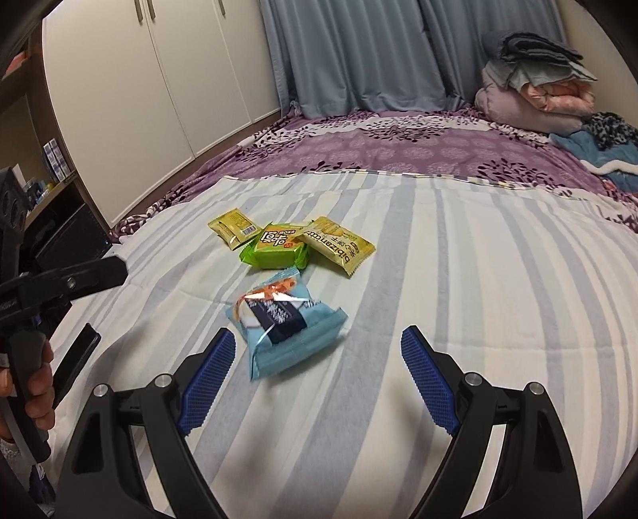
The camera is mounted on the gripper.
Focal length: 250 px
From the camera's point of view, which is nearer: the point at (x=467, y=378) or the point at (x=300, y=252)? point at (x=467, y=378)
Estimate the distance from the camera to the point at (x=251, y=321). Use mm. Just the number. 160
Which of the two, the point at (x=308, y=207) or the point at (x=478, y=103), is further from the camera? point at (x=478, y=103)
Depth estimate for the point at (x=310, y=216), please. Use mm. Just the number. 347
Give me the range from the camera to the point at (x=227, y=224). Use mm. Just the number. 338
